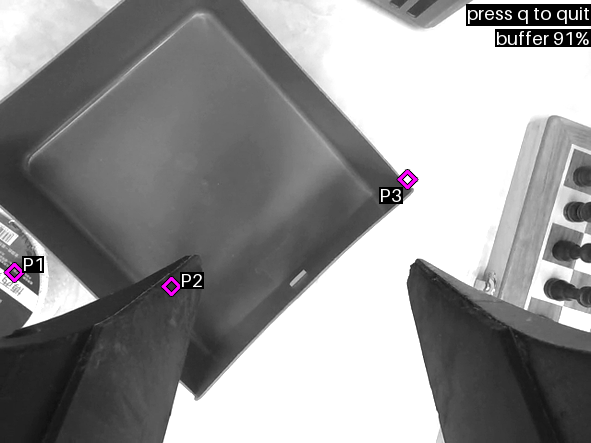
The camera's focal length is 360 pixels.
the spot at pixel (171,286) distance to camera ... 118 mm
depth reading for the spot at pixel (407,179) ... 292 mm
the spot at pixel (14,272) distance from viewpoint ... 217 mm
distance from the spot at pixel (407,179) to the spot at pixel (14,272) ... 279 mm
